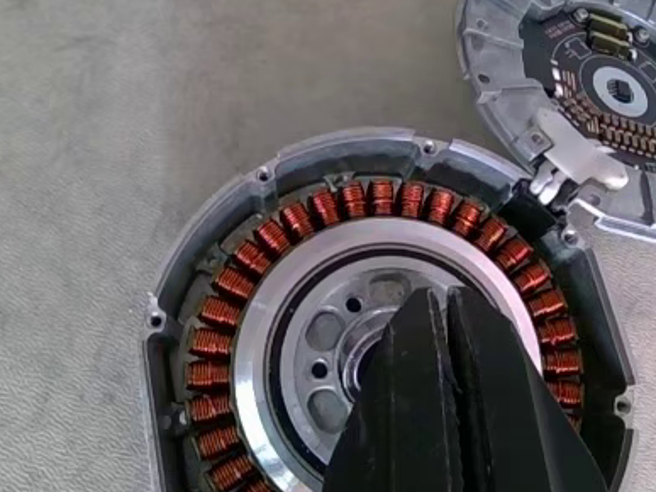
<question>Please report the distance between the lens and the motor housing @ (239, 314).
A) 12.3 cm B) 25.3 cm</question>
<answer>A</answer>
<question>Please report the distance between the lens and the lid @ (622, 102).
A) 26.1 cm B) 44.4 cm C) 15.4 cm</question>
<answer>C</answer>
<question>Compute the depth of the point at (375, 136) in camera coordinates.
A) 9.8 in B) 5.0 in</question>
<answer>B</answer>
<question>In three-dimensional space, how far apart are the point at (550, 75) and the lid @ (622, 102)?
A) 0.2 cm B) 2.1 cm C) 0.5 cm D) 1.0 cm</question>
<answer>B</answer>
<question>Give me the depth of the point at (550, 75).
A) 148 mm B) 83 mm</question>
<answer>A</answer>
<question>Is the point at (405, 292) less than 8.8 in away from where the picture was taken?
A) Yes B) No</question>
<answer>A</answer>
